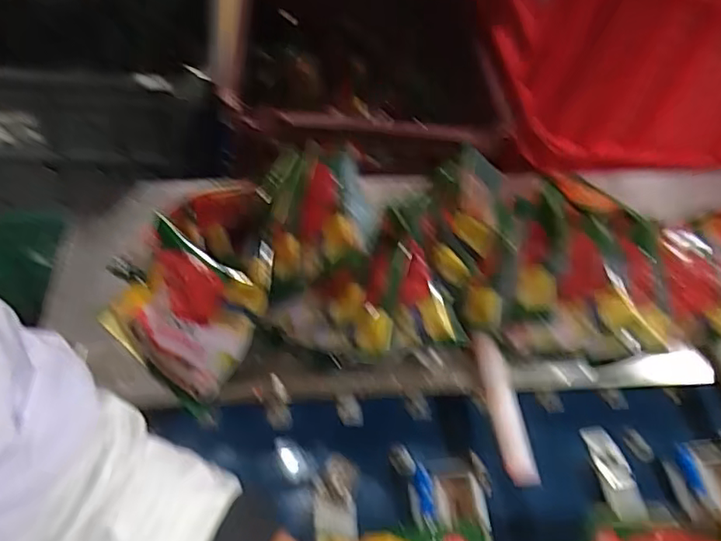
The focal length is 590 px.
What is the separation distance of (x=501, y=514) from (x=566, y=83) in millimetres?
486

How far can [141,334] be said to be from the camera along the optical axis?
1.679 feet

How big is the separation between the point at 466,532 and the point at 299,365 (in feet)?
0.63

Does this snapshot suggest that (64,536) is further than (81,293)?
No

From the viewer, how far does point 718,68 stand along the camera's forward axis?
0.63m

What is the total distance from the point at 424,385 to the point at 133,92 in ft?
1.55

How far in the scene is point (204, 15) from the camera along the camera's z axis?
909 mm

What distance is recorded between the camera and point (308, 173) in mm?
501

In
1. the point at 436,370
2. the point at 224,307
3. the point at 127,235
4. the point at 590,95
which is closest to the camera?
the point at 224,307

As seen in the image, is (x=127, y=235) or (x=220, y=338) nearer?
(x=220, y=338)

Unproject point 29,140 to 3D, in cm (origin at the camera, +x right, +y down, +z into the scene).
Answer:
(-41.0, -16.1, 72.7)

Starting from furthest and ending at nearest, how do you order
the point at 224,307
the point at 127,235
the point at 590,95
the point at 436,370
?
the point at 590,95
the point at 127,235
the point at 436,370
the point at 224,307

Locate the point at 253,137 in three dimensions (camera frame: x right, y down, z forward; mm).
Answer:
(-123, -153, 677)

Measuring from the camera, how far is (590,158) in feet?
2.34

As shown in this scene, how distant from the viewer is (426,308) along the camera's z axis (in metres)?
0.48

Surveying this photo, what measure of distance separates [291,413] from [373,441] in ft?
0.25

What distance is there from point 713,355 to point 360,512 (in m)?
0.35

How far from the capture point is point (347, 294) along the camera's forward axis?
473 millimetres

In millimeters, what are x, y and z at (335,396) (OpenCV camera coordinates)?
(-23, 113, 530)

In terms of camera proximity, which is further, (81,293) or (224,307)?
(81,293)

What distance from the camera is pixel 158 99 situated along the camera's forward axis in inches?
27.08

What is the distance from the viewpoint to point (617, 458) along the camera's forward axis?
50.9cm
